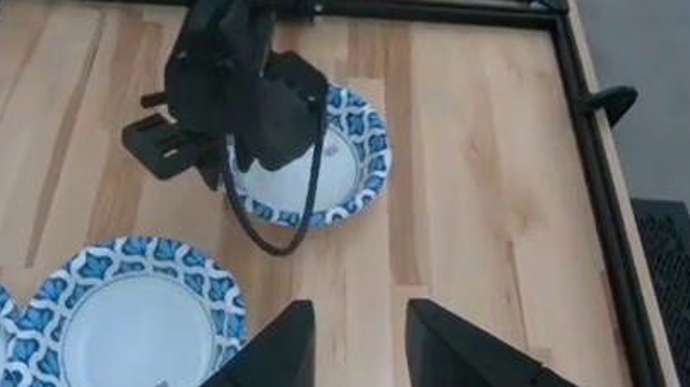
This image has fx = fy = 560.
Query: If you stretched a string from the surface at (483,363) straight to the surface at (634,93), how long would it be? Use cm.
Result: 70.3
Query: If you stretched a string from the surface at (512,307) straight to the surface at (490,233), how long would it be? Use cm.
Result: 8.2
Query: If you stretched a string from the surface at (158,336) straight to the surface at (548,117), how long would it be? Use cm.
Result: 51.3
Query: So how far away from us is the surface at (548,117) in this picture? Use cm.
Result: 69.5
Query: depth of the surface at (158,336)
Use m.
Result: 0.479
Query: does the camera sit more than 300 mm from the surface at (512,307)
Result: Yes.
